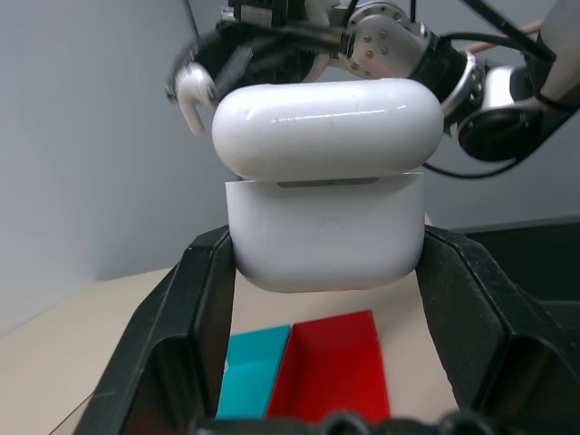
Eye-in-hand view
**What's your best estimate of how long the case is (m)?**
Roughly 0.047 m

**need width of the case
Measure in m.**
Roughly 0.026 m

**Give me the range from the camera to the case. Measure in m.**
Roughly 0.085 m

